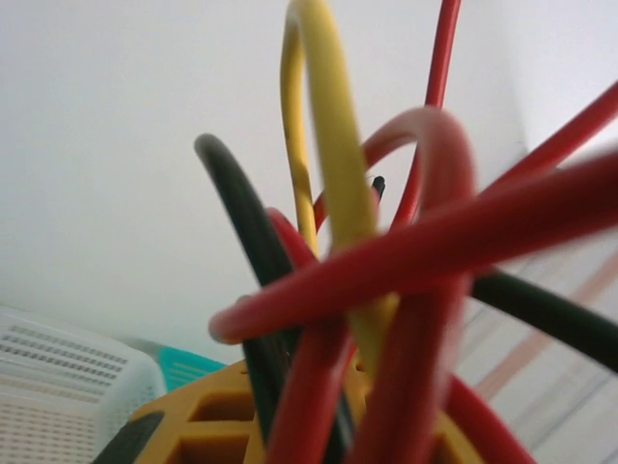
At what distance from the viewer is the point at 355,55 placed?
1.967 ft

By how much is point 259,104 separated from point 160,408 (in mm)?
563

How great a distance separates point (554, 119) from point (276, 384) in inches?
42.59

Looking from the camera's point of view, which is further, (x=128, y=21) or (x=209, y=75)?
(x=209, y=75)

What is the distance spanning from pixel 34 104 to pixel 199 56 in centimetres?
21.5

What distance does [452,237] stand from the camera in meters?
0.05

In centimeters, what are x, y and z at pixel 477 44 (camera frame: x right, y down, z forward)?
(32.6, -34.9, 70.5)

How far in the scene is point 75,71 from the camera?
1.523 feet

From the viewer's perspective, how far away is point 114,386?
0.57m

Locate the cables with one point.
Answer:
[323,319]

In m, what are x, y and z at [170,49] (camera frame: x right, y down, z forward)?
(-0.179, -0.238, 0.495)

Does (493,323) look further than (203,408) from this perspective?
Yes

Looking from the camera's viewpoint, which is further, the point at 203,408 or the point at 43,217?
the point at 43,217

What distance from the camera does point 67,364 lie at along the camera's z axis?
1.715ft

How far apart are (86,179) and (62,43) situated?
173 millimetres

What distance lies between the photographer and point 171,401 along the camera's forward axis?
0.07m

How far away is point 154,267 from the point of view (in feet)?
2.10

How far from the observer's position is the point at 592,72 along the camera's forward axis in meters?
0.86
